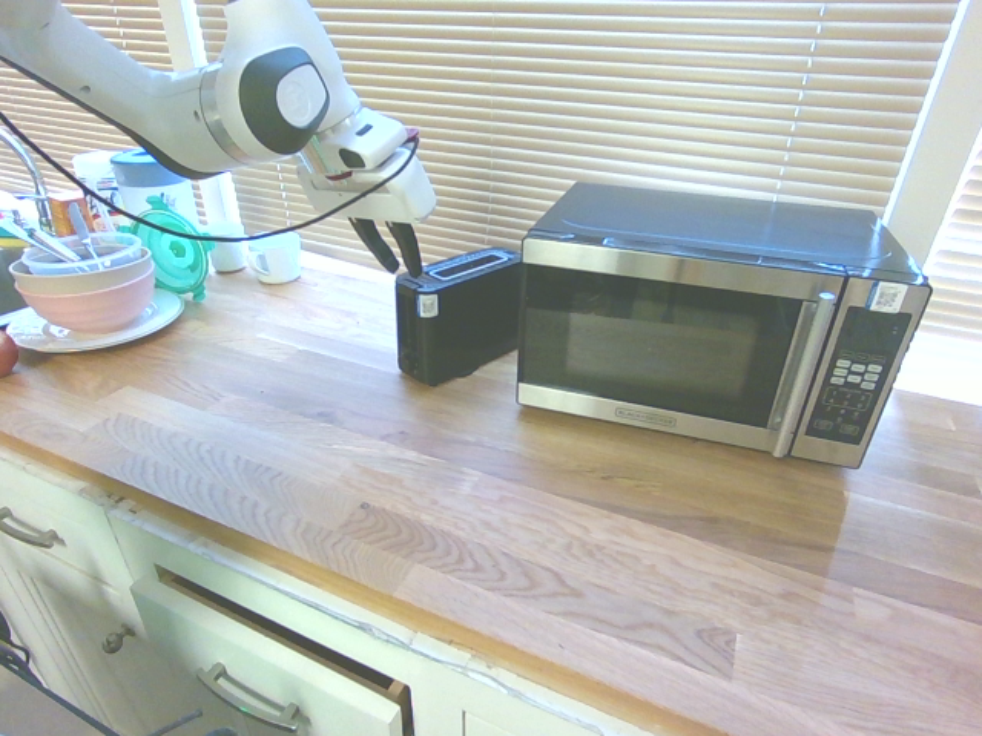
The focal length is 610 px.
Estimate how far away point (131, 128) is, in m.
0.56
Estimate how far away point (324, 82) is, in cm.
58.3
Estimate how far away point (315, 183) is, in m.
0.75
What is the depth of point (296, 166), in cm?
74.0
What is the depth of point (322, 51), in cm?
59.9
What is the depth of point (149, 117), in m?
0.56
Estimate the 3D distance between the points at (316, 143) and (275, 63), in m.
0.11
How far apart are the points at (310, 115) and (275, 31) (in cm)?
7.8
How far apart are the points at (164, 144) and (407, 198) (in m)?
0.23
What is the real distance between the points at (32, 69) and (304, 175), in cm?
30.5
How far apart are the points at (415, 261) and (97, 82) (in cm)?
36.7
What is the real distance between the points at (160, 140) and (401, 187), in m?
0.23
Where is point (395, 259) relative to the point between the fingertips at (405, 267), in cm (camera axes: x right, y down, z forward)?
-1.7, -1.3, 1.5
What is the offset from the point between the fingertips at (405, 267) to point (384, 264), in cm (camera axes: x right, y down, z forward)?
-2.9, -0.5, 0.3
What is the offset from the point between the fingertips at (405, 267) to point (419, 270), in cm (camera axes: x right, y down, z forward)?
2.2, 0.8, -2.6
